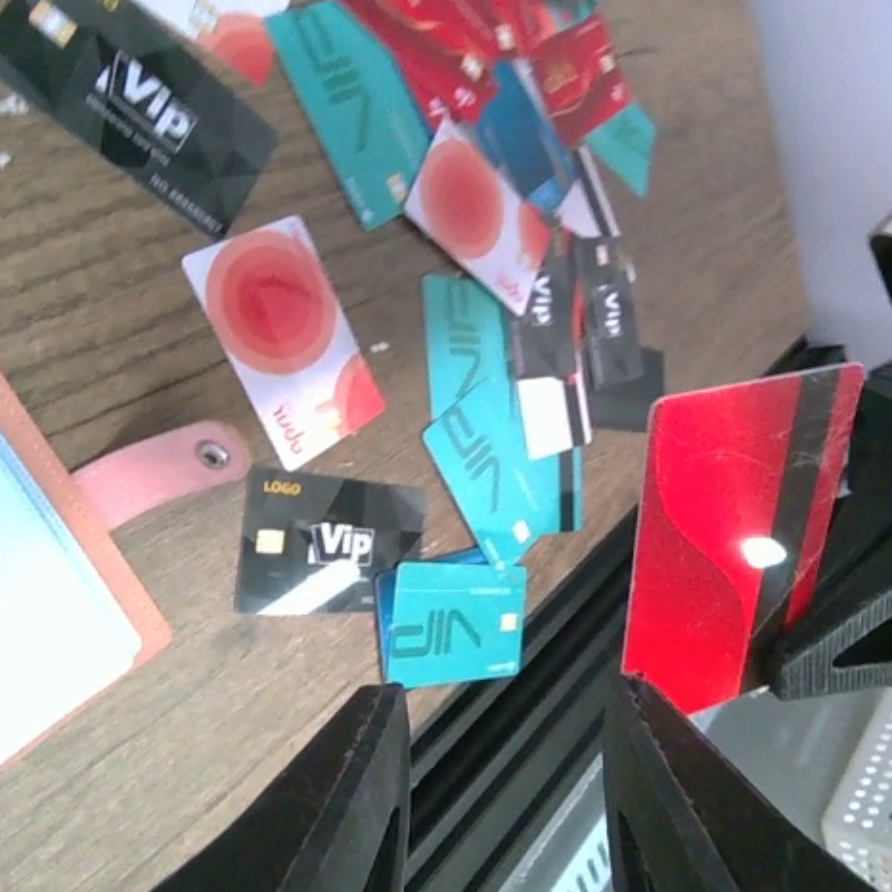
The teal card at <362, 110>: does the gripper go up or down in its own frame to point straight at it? up
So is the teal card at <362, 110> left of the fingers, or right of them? left
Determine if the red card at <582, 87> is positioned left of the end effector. No.
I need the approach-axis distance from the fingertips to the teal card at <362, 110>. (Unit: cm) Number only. 27.2
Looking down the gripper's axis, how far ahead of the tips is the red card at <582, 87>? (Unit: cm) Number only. 40.4
